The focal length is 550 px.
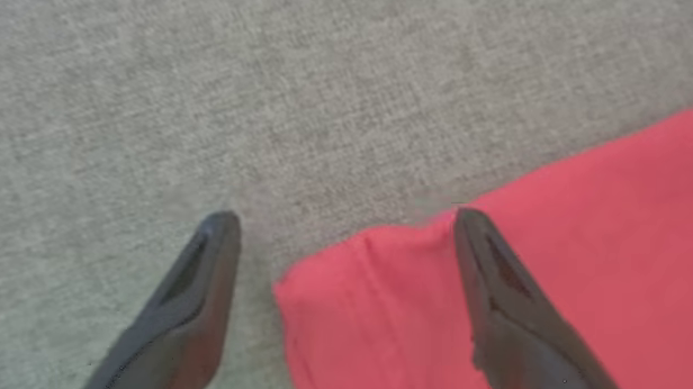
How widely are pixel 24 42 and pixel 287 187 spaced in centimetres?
6.1

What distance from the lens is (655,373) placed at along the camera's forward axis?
11.9 cm

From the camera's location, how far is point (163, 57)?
11.3 centimetres

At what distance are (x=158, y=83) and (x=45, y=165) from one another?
0.03m

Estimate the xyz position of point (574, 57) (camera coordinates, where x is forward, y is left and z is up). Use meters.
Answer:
(0.127, -0.053, 0.032)

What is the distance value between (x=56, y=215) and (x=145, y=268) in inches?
0.79

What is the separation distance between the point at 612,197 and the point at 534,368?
6.1 centimetres

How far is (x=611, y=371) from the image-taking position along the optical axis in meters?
0.12

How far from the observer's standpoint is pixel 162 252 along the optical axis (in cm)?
10.8

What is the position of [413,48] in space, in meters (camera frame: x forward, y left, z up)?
(0.121, -0.015, 0.032)

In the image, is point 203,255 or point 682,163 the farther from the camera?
point 682,163

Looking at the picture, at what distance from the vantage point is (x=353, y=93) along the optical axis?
0.12 metres

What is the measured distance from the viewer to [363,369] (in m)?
0.11

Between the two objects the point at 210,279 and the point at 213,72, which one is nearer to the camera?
the point at 210,279

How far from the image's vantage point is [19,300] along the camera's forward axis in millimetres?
103

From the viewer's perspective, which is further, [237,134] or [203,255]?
[237,134]

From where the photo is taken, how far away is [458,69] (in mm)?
122

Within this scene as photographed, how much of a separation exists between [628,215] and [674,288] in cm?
2.0

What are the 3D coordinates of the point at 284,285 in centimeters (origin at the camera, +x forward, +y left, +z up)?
(10.9, 1.2, -1.8)

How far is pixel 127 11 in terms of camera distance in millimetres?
113

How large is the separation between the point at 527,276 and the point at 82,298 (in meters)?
0.08
